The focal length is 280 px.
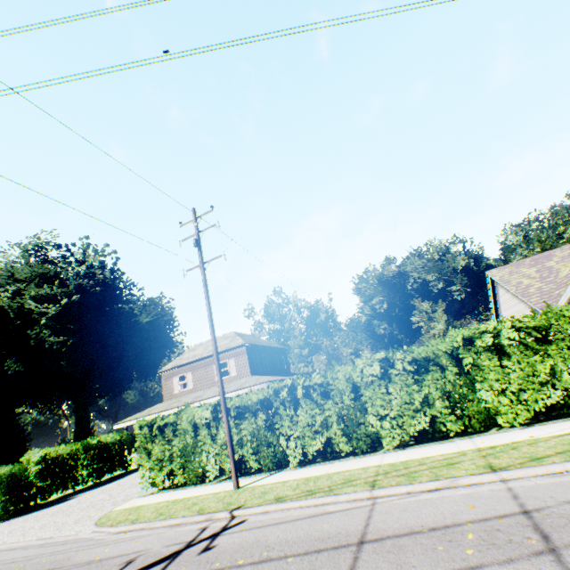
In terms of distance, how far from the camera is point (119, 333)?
148ft

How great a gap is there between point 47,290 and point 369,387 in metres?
47.5

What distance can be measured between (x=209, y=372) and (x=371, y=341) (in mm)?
43121

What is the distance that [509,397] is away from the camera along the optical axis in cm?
897

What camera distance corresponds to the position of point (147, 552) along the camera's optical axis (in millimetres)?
6941

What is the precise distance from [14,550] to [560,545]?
1537 cm

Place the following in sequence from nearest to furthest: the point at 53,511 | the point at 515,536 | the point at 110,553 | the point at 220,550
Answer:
the point at 515,536 → the point at 220,550 → the point at 110,553 → the point at 53,511

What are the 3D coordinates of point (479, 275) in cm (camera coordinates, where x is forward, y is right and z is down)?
(6406, 4374, -210)

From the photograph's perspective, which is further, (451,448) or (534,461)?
(451,448)

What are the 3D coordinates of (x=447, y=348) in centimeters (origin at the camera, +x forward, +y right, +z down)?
(1003, 572, 224)

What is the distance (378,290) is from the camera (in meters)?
54.6

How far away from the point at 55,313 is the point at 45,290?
342 cm

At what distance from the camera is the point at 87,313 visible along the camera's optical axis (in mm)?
43656

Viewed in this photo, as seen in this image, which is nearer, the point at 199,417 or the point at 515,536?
the point at 515,536

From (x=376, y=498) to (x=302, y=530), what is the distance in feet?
6.17

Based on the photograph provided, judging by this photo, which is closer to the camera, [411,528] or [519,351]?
[411,528]

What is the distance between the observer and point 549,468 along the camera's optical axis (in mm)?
5711

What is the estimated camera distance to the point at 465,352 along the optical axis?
9680 mm

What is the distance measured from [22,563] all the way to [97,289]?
46397 mm

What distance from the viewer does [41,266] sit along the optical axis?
4362 cm

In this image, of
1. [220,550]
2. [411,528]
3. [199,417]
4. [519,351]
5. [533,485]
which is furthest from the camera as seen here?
[199,417]

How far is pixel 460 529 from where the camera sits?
466 cm

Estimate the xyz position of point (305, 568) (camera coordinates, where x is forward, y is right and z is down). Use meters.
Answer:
(4.69, 0.34, 4.67)
